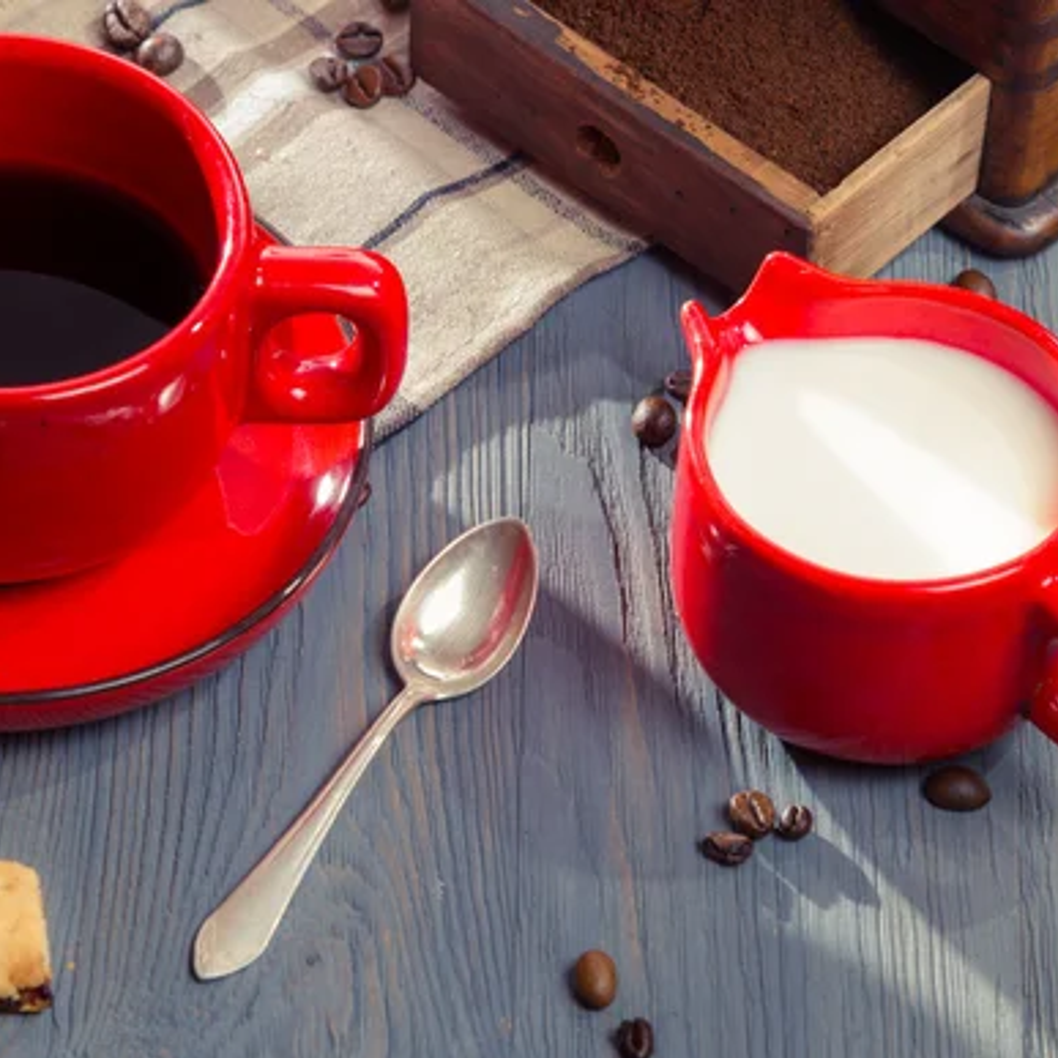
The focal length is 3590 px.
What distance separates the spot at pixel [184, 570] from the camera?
26.6 in

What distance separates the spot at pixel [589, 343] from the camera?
29.4 in

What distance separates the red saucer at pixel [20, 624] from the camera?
26.1 in

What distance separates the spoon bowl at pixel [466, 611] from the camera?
27.4 in

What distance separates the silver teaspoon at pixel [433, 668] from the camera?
27.2 in

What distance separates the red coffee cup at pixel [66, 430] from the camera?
24.5 in

